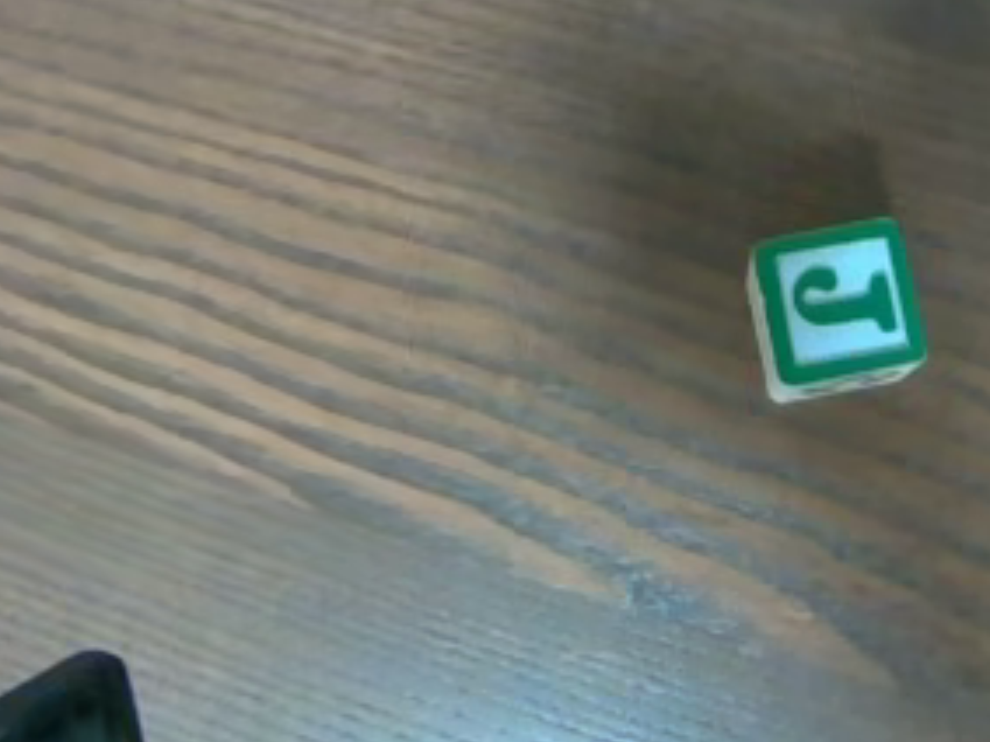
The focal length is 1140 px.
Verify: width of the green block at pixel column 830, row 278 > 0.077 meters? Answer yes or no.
no
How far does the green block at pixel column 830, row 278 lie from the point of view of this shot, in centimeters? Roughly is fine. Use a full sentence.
The distance between the lens and the green block at pixel column 830, row 278 is 23 centimeters.
